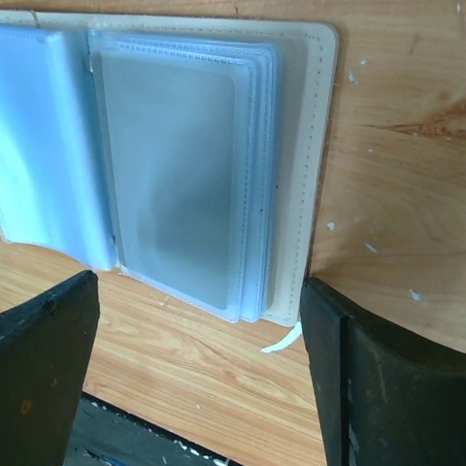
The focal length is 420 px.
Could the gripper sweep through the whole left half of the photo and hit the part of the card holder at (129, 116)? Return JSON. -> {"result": "yes"}
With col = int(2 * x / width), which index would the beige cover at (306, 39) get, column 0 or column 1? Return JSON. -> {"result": "column 1"}
